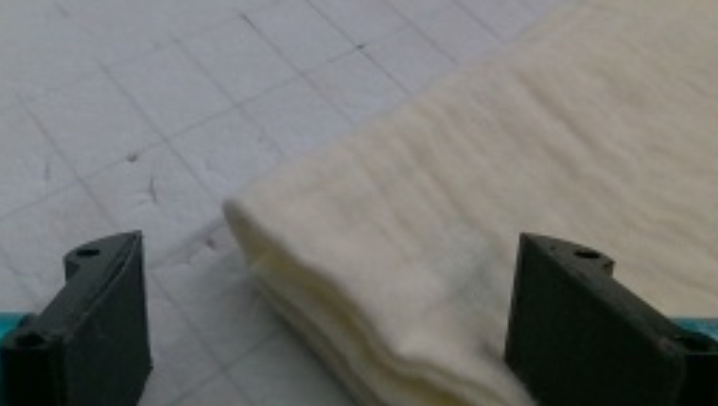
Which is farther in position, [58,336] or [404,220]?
[404,220]

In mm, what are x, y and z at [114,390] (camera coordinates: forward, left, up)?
(73, 31, -24)

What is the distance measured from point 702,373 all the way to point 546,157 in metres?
0.09

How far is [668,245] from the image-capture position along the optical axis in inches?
5.90

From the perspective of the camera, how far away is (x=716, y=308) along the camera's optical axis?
129 mm

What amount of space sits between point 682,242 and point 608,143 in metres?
0.03

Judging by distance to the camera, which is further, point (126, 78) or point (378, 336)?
point (126, 78)

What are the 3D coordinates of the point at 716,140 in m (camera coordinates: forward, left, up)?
(0.179, -0.093, 0.016)

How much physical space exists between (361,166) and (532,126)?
56mm

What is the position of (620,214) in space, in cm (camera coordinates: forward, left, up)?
(15.2, -5.9, -0.3)

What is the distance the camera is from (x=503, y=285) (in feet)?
0.37

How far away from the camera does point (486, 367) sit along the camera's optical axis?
0.09 m

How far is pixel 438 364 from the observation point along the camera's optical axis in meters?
0.09

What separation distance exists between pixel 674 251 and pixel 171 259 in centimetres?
11.1

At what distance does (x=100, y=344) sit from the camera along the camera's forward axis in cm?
6.8

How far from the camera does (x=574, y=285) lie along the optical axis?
84 mm

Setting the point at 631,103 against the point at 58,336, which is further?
the point at 631,103

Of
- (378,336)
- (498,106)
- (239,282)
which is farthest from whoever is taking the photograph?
(498,106)

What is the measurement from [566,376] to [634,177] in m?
0.09

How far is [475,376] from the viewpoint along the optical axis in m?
0.09

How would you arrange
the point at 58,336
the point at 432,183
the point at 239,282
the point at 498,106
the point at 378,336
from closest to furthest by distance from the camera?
1. the point at 58,336
2. the point at 378,336
3. the point at 239,282
4. the point at 432,183
5. the point at 498,106

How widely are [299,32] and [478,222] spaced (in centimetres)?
7.1

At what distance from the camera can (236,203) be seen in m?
0.12
